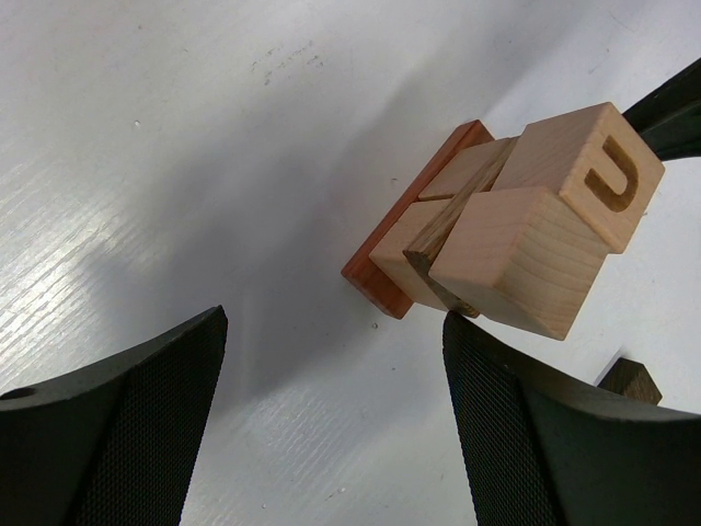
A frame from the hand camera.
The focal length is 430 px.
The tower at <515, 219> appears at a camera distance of 108 mm.
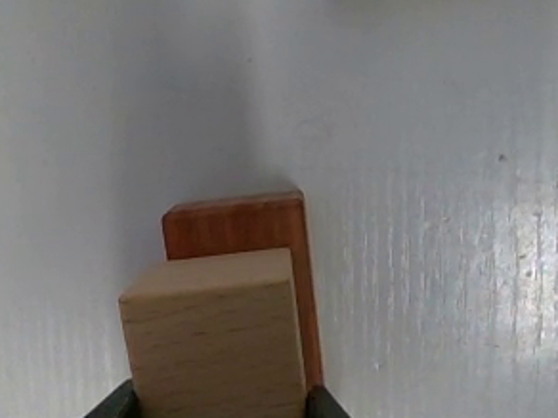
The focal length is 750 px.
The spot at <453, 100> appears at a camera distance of 162 mm.
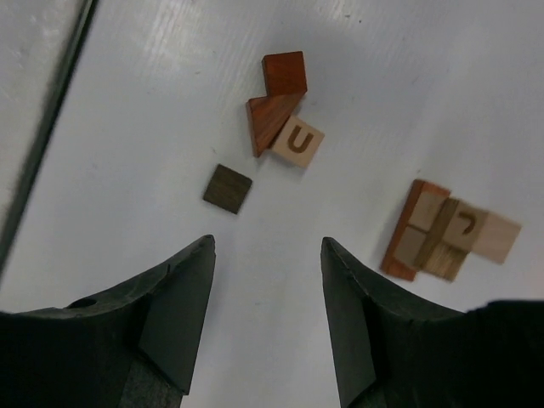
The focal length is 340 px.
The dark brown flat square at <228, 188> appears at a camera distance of 255 mm.
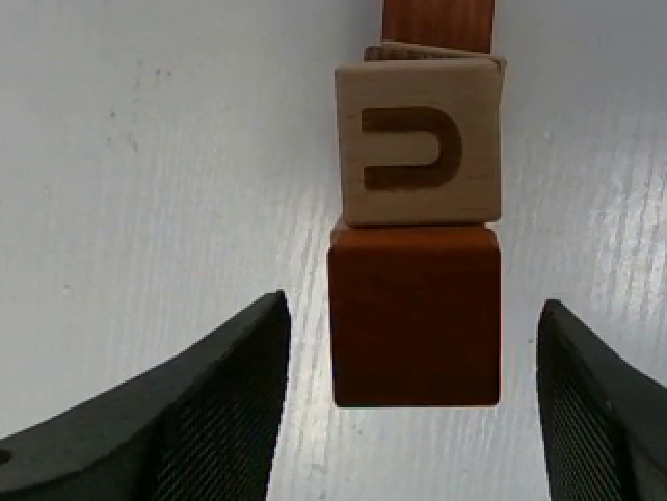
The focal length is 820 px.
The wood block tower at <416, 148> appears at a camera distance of 148 mm.
